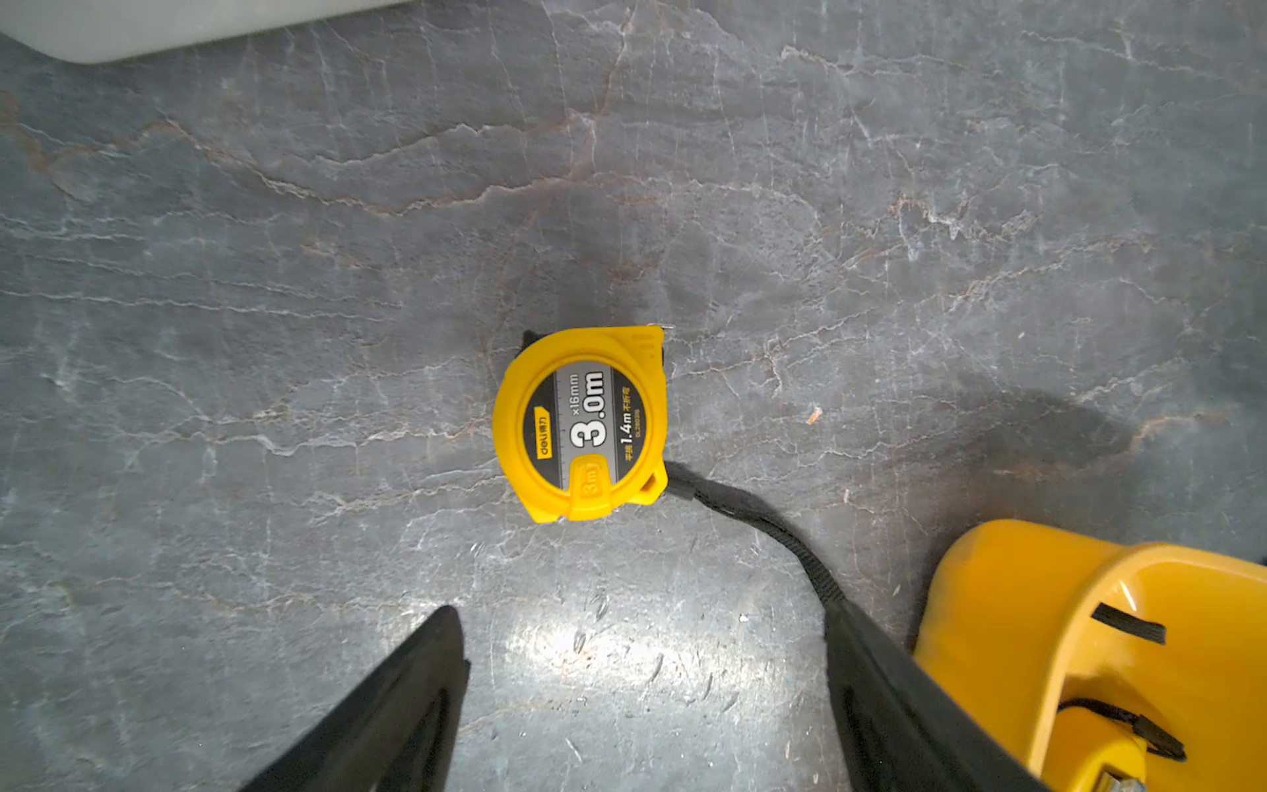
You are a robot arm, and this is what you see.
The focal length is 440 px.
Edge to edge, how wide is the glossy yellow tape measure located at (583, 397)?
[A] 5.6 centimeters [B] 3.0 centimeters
A
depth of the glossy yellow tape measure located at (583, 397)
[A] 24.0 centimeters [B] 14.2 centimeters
B
